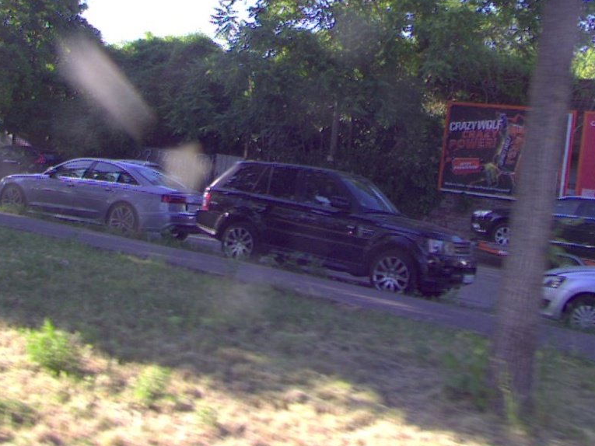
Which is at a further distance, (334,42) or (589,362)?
(334,42)

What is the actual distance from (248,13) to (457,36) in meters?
6.77

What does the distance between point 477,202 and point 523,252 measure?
1956cm

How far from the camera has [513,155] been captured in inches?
909

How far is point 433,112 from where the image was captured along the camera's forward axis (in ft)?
87.9

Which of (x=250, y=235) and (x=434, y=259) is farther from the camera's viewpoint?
(x=250, y=235)

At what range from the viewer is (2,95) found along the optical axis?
1159 inches

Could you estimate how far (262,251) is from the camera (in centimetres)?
1248

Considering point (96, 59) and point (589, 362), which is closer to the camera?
point (589, 362)

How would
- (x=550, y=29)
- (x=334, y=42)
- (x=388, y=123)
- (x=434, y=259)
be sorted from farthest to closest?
(x=388, y=123), (x=334, y=42), (x=434, y=259), (x=550, y=29)

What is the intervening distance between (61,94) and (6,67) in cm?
229

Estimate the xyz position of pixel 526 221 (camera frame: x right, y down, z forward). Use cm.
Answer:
(140, -2, 473)

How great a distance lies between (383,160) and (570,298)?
48.6 feet

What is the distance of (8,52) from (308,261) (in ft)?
77.4

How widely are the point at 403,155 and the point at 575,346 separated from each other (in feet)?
52.6

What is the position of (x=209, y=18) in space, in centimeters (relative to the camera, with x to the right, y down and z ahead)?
(-305, -683, 2620)

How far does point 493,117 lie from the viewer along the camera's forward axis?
2335 cm

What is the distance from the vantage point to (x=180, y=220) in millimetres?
14136

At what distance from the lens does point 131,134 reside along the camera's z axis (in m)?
30.4

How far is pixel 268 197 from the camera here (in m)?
12.6

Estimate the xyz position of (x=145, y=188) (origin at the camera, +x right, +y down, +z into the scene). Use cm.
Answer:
(-287, -63, 1433)

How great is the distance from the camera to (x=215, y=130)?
27.7 m

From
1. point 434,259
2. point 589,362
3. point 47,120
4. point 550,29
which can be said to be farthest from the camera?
point 47,120
